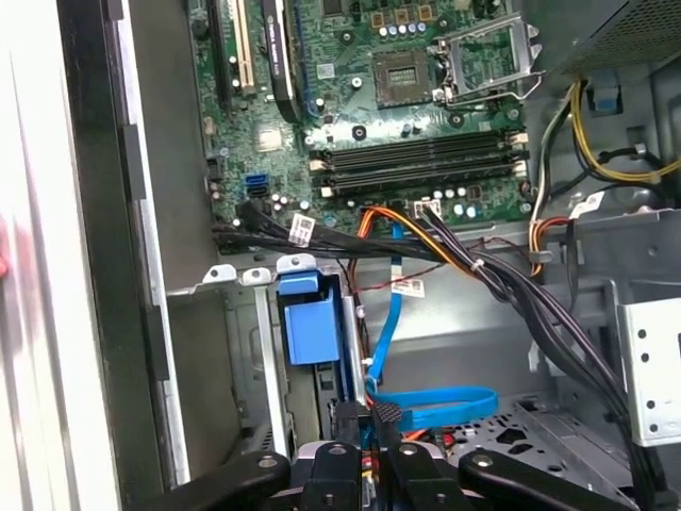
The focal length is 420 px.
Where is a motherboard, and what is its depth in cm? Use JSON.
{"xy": [344, 105], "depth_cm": 32.5}
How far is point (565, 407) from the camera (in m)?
0.315
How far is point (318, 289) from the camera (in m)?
0.195
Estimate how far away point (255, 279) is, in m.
0.184
